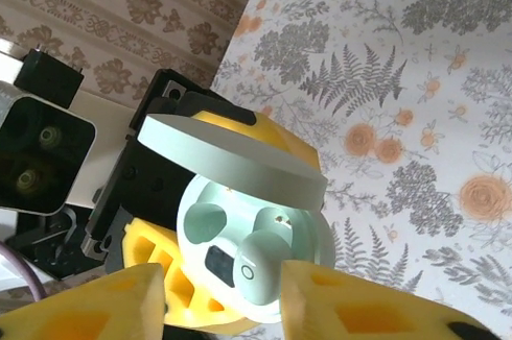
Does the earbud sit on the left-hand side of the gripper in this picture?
No
